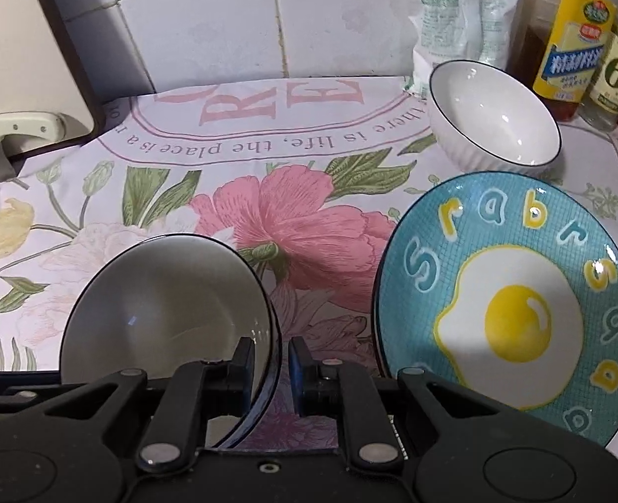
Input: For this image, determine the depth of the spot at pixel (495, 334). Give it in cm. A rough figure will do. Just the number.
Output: 20
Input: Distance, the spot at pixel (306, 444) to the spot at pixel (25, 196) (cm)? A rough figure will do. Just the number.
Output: 36
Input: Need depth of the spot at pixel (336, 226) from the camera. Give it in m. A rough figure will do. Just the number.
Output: 0.27
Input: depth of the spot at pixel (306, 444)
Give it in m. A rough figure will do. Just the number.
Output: 0.20
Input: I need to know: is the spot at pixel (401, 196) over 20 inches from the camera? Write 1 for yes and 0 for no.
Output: 0
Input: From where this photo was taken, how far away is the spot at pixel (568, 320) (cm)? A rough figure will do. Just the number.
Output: 20
